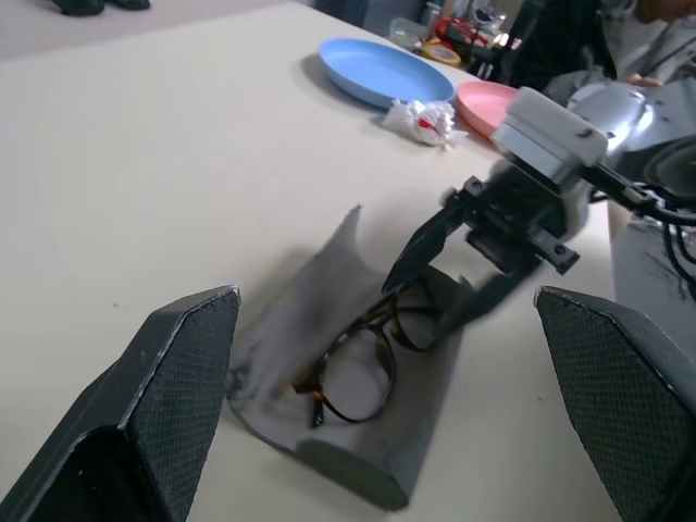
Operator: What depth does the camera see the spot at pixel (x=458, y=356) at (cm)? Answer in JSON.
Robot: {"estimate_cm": 27.6}
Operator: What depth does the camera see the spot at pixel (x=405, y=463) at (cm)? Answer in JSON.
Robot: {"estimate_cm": 21.1}
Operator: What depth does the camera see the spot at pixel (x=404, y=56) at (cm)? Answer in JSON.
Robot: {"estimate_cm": 66.4}
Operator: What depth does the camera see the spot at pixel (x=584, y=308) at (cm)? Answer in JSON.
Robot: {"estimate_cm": 8.1}
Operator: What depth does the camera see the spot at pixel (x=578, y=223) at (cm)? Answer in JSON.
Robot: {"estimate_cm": 25.1}
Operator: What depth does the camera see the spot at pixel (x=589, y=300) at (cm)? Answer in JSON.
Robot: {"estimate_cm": 8.4}
